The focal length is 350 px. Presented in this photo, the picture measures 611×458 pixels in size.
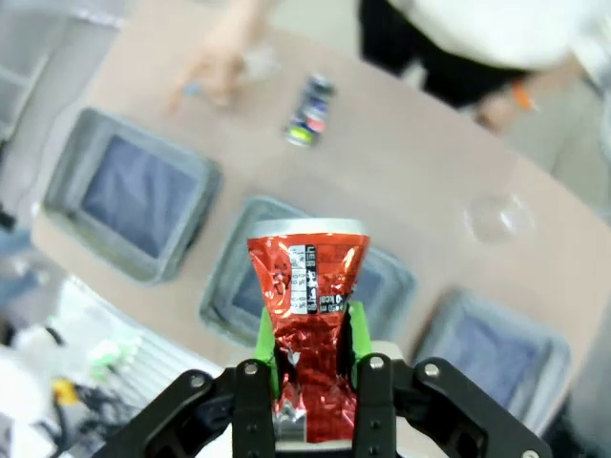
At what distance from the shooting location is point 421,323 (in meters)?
0.569

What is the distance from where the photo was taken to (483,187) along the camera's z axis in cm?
56.1

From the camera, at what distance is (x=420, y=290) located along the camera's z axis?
1.868ft

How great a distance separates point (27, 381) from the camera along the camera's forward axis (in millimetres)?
406

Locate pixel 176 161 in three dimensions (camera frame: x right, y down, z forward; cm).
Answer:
(-22.2, -13.3, 57.0)

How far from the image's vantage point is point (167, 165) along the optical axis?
0.572m

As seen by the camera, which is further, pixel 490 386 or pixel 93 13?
pixel 93 13

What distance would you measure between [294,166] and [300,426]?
490 millimetres

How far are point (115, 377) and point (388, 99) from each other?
0.833m

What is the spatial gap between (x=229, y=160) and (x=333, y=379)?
1.650ft

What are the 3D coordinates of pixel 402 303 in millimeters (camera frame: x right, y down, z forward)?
(150, 100, 512)

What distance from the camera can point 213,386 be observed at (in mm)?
100

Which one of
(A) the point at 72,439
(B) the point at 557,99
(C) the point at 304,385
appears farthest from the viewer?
(B) the point at 557,99

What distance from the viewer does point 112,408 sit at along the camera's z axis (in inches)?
28.19

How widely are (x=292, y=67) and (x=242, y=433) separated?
60.0cm

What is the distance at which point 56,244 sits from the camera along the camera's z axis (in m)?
0.589

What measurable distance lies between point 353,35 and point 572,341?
1.471 m

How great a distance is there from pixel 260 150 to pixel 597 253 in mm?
722

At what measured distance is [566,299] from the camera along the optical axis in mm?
559

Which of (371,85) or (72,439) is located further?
(72,439)

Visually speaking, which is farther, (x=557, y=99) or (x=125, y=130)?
(x=557, y=99)

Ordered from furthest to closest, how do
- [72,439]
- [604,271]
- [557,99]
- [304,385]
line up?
1. [557,99]
2. [72,439]
3. [604,271]
4. [304,385]

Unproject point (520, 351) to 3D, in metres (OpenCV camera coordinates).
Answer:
(0.417, 0.218, 0.557)
